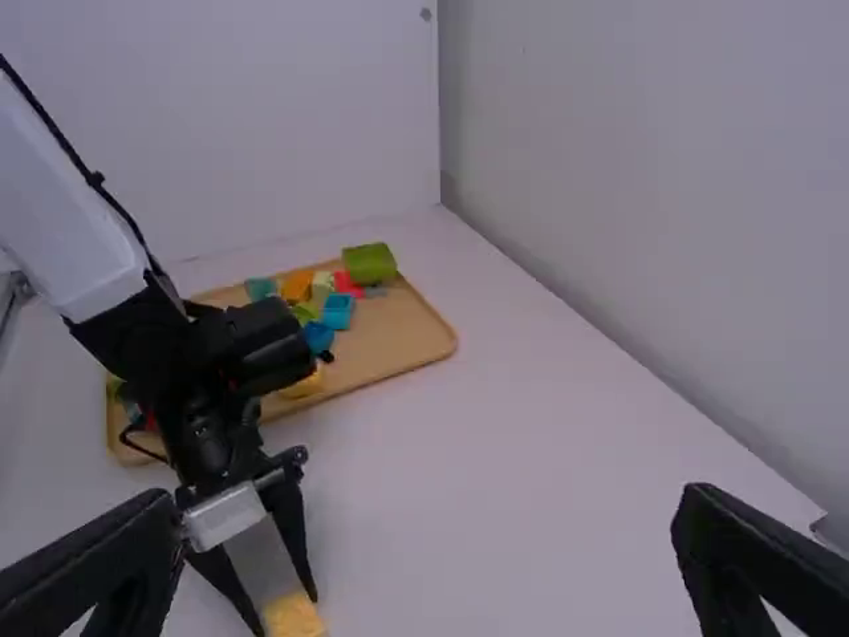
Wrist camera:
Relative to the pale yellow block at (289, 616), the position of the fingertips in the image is higher.
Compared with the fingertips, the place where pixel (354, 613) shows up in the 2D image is lower.
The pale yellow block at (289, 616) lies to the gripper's left.
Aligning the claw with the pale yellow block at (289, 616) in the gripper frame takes 3.8 in to the left and 10.6 in down.
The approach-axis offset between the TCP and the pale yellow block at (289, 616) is 6.5 in.
